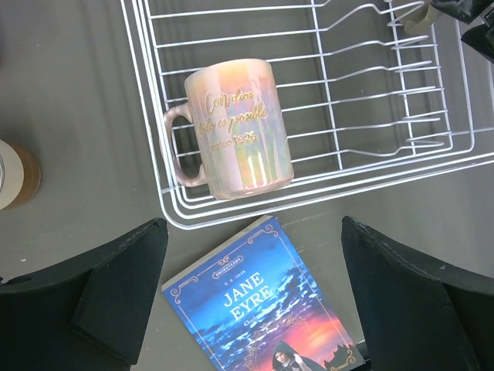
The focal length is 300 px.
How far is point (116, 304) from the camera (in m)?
0.096
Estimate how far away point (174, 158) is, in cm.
32.4
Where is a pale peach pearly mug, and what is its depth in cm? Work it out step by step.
Pixel: (232, 108)
Opposite edges: (211, 65), (240, 197)
Span in the image = sqrt((240 - 211)^2 + (197 - 65)^2) = 135 px
True span ≈ 11.4 cm
Distance = focal length * true span / span in the image = 300 * 11.4 / 135 = 25.3 cm
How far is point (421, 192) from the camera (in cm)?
42.1
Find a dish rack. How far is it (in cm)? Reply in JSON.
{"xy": [378, 115], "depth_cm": 40.4}
